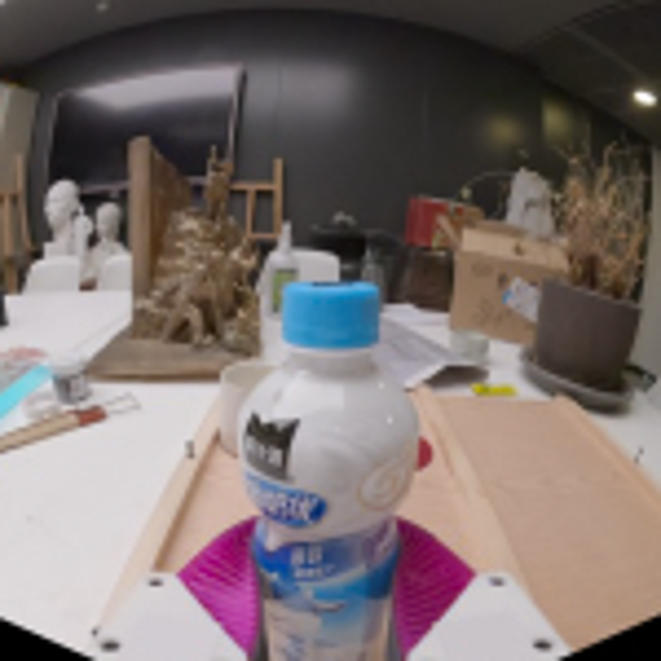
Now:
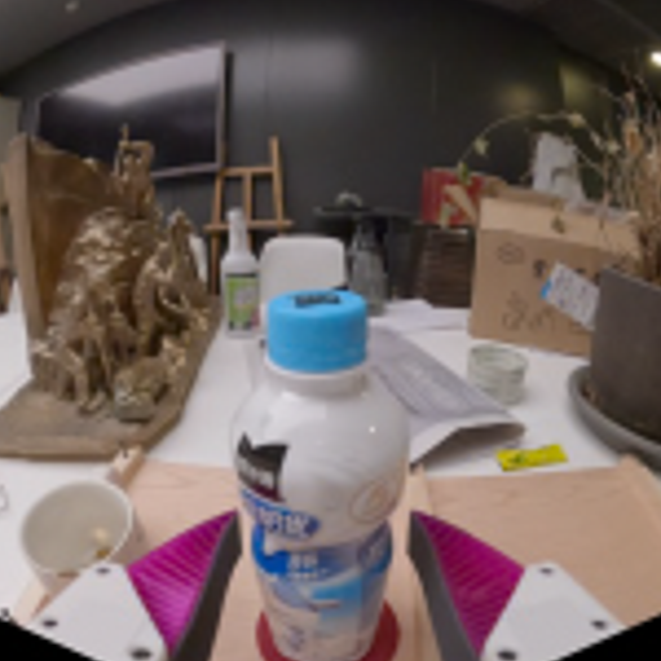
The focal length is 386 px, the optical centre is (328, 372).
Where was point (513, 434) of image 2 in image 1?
[481, 375]
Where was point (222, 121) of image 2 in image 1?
[233, 137]
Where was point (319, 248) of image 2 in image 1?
[318, 260]
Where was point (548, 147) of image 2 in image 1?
[524, 181]
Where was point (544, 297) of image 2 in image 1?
[505, 302]
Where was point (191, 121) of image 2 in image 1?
[204, 134]
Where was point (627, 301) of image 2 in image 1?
[556, 297]
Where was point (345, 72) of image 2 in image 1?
[348, 101]
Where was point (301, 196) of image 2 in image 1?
[300, 213]
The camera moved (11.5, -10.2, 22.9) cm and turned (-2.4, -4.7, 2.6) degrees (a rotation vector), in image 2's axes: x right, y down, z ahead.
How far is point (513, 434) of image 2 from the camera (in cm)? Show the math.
In image 1: (481, 375)
Lens distortion: too large to triangulate
Estimated depth ≈ 41.5 cm
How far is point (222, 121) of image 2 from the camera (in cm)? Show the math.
In image 1: (233, 137)
Lens distortion: too large to triangulate
Estimated depth ≈ 185.2 cm
